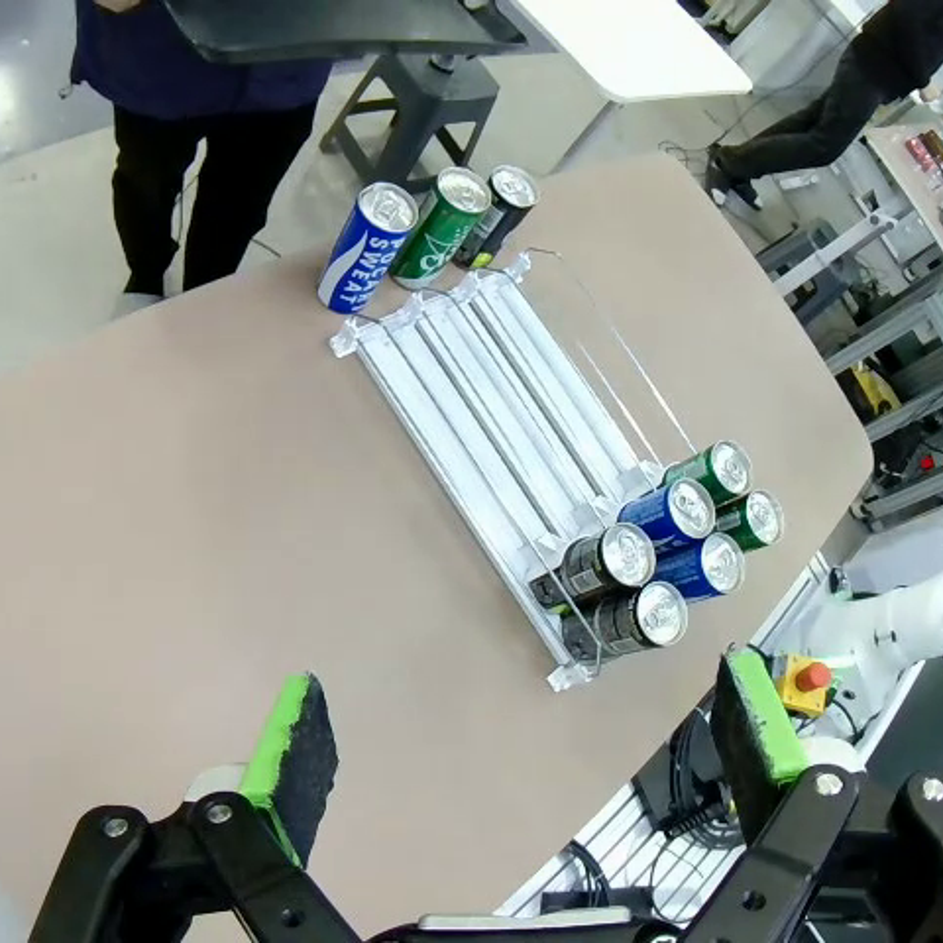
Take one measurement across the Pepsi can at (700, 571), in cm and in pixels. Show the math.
Real size ≈ 4.6 cm
Edge pixels: (690, 545), (711, 596)
Size in pixels = √((711 - 690)² + (596 - 545)²) = 55 px
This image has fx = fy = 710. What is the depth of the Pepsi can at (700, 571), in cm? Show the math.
Distance from the camera = focal length · real size / size in pixels = 710 · 4.6 / 55 = 59.4 cm
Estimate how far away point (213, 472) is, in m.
0.549
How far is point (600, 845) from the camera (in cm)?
74.3
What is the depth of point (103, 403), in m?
0.525
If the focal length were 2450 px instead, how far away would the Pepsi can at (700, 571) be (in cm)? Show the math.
Distance from the camera = focal length · real size / size in pixels = 2450 · 4.6 / 55 = 204.9 cm
